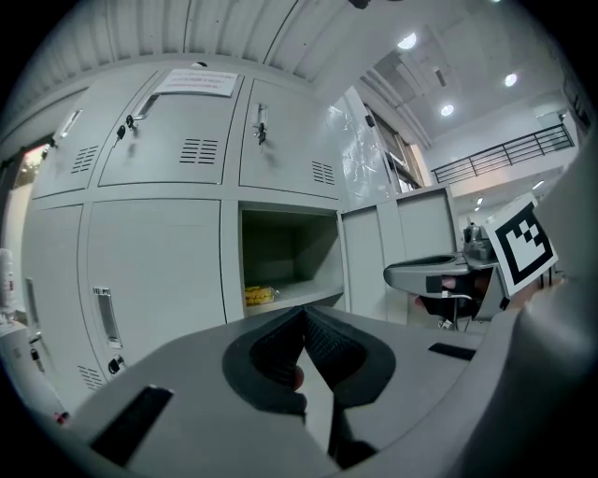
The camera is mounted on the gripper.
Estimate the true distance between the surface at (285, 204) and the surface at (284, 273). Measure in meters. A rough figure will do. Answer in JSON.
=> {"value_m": 0.46}
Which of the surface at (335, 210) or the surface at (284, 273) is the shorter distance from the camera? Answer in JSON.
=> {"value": "surface at (335, 210)"}
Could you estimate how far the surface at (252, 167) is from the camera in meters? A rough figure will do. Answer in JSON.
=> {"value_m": 0.25}
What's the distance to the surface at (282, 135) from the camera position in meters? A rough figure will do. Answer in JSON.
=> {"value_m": 0.30}
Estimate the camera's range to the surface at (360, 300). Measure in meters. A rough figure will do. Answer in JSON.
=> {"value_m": 0.31}
